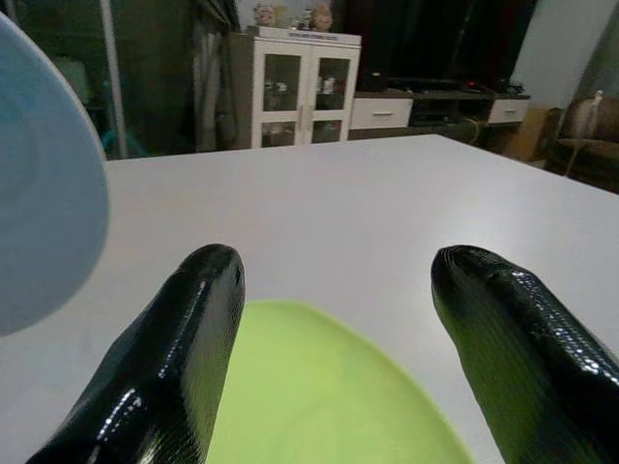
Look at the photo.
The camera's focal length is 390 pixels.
Query: I'm trying to figure out if the point at (506, 309) or the point at (72, 159) is closer to the camera. Which?
A. the point at (506, 309) B. the point at (72, 159)
Result: A
Query: Camera-to-point at (188, 333) range?
A. 6.4 cm B. 4.3 cm
Result: A
Query: How far away does the blue plate at (44, 221) sit from the point where this was shot?
A. 24.1 cm B. 15.9 cm
Result: B
Query: Estimate depth: the point at (397, 368).
A. 44.3 cm B. 80.4 cm C. 24.4 cm
Result: C
Query: Estimate the distance that separates the blue plate at (44, 221) and the point at (397, 368).
A. 188.8 cm B. 89.9 cm C. 42.8 cm D. 20.4 cm
Result: D
Query: What distance separates the point at (296, 424) from the point at (210, 289)?
A. 7.1 cm B. 24.5 cm C. 16.2 cm D. 10.7 cm
Result: C
